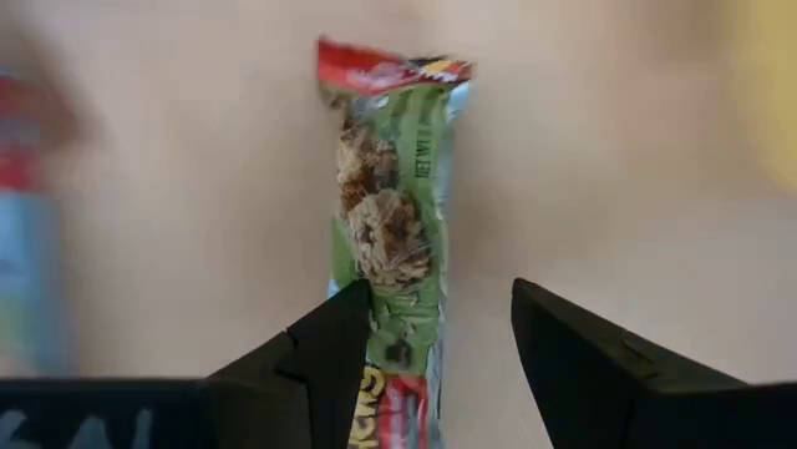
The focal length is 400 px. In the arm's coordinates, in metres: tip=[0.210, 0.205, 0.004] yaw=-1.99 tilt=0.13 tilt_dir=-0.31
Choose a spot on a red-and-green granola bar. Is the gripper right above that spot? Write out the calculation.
Red-and-green granola bar: pixel (397, 213)
Going straight down, the gripper lands at: (439, 293)
Offset right in the picture ≈ -0.011 m
Offset up in the picture ≈ 0.023 m
Picture right, in the arm's axes = (cos(yaw), sin(yaw)) = (cos(-1.99), sin(-1.99)) = (-0.407, -0.913)
Picture up, in the arm's axes = (-sin(yaw), cos(yaw)) = (0.913, -0.407)
Move = offset right × picture right + offset up × picture up = -0.011 × (-0.407, -0.913) + 0.023 × (0.913, -0.407) = (0.025, 0.001) m
New position = tip + move = (0.210, 0.205) + (0.025, 0.001) = (0.235, 0.206) m
Distance to move = √(0.025² + 0.001²) = 0.025 m
Lined up (within 0.02 m)? 0.025 ≥ 0.02, so no
